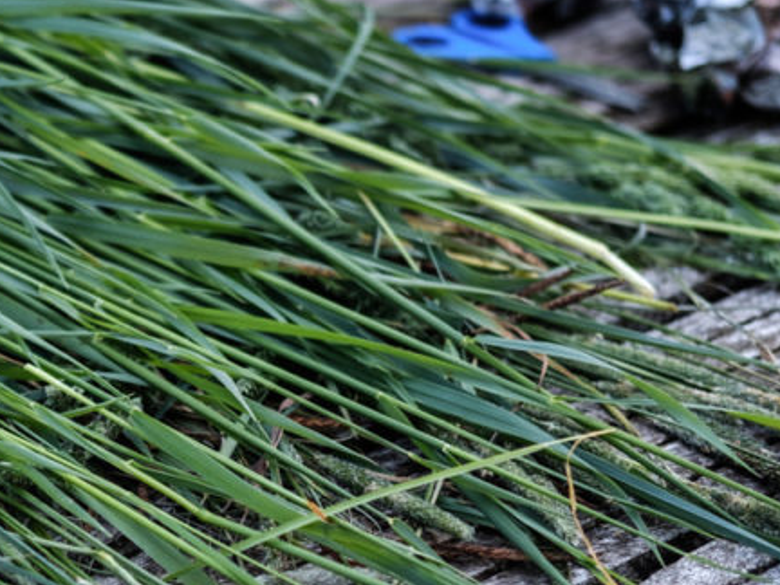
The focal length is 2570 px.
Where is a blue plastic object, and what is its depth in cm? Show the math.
Location: (477, 38)
Edge pixels: (396, 35), (555, 51)
Size in the image = √((555 - 396)² + (51 - 35)²) = 160 px
True size ≈ 7.7 cm
Distance = focal length × true size / size in the image = 2570 × 7.7 / 160 = 123.7 cm
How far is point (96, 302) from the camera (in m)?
0.93
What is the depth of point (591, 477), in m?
0.90
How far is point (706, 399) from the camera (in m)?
0.92
